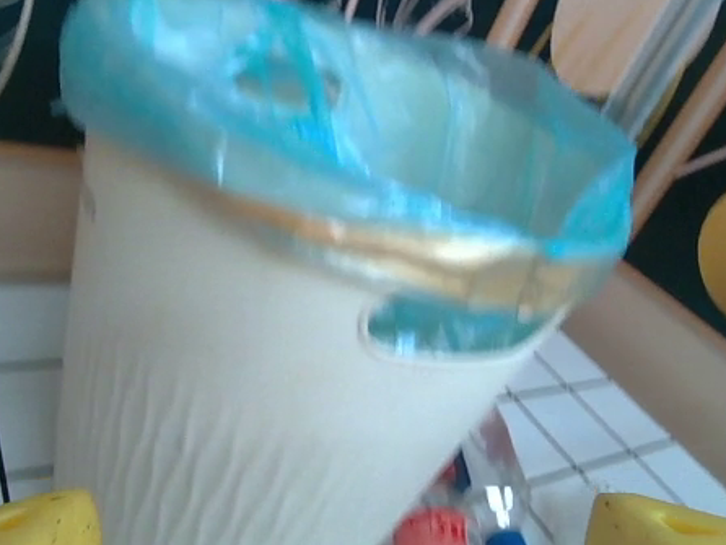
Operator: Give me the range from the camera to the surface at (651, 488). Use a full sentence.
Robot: The depth of the surface at (651, 488) is 65.9cm.
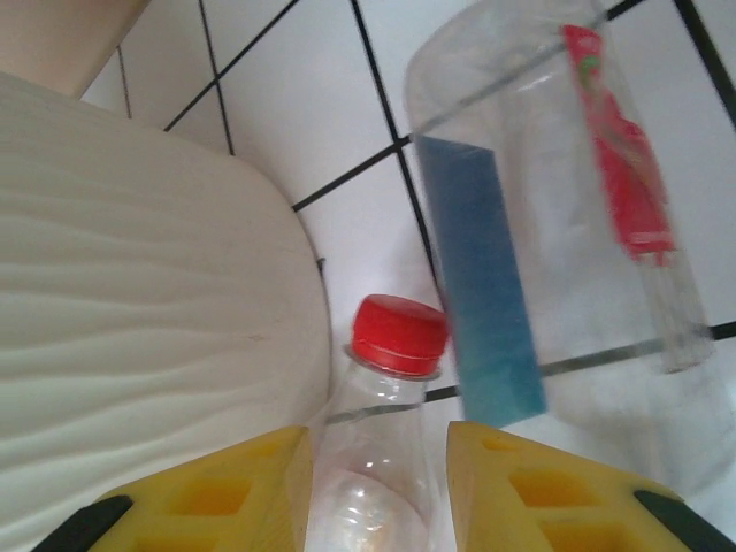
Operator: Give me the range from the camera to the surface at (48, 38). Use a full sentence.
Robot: The depth of the surface at (48, 38) is 37.2cm.
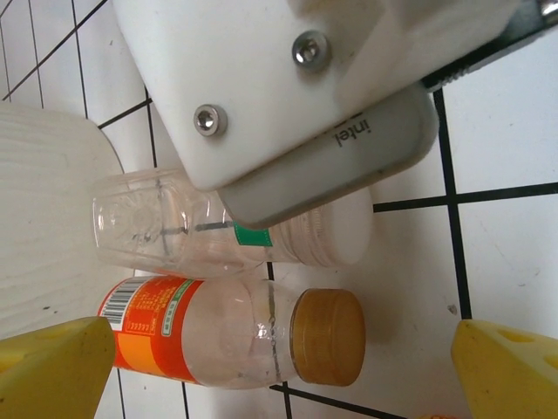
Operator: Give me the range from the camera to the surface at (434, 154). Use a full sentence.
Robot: The depth of the surface at (434, 154) is 14.2cm.
